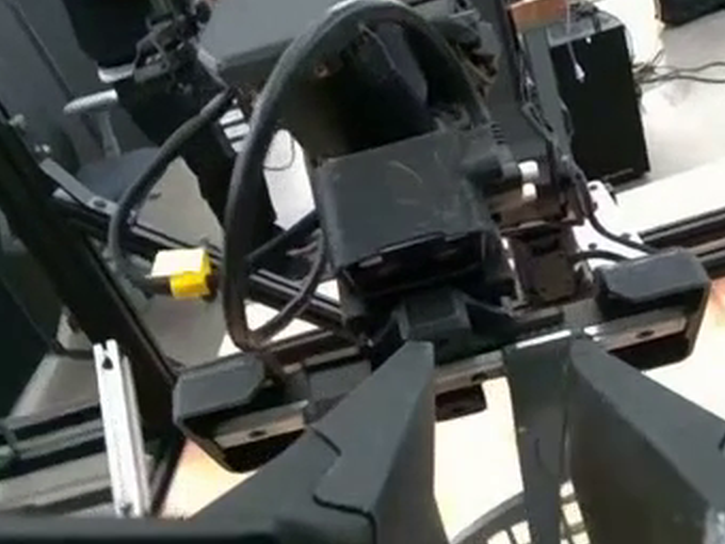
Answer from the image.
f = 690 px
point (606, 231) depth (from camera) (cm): 57
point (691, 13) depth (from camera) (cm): 392
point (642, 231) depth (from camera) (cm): 63
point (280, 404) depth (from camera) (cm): 23
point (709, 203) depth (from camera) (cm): 64
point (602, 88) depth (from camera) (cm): 236
